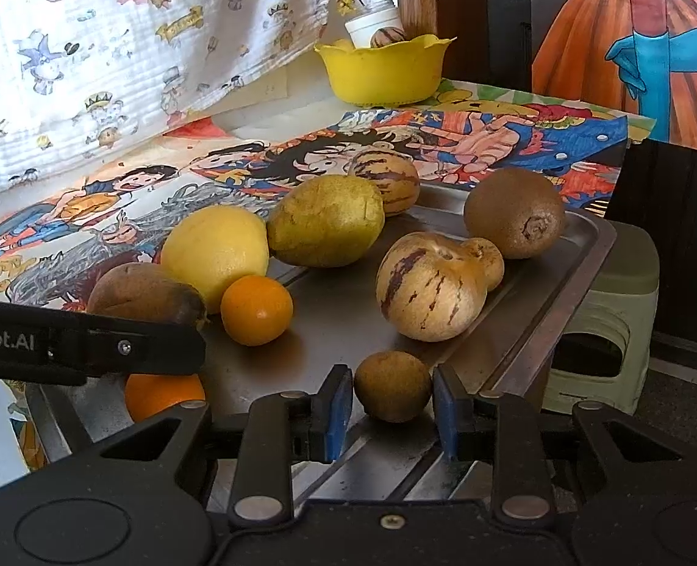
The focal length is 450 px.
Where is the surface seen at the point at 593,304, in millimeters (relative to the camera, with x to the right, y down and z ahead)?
(419, 39, 704)

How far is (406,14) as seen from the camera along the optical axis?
0.703 metres

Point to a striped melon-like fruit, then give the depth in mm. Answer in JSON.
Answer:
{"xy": [428, 295], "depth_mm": 178}

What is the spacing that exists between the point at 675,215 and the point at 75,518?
1.029 meters

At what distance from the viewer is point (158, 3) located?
1.422 ft

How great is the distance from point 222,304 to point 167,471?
149mm

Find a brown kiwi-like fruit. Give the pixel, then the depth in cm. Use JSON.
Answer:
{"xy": [513, 213], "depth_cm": 22.4}

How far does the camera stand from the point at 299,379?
194 mm

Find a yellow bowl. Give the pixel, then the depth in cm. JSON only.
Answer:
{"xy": [382, 69], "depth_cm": 57.8}

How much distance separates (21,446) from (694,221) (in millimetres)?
1063

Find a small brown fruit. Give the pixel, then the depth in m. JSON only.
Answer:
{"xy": [393, 386], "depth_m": 0.138}

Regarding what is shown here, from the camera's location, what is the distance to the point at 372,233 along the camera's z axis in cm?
25.4

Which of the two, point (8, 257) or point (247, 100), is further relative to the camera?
point (247, 100)

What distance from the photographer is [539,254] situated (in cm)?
24.5

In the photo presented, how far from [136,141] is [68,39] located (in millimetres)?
160

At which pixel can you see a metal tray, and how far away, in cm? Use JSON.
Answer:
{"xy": [565, 298], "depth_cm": 19.0}

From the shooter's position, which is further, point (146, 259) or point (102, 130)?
point (102, 130)

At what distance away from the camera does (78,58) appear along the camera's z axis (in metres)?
0.392

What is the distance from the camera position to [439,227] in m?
0.296

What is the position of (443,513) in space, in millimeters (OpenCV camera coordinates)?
(12, 32, 56)

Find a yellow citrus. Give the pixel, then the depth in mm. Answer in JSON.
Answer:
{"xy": [218, 246], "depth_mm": 217}

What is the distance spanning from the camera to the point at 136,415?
16.3 cm

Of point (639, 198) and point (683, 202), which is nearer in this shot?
point (683, 202)
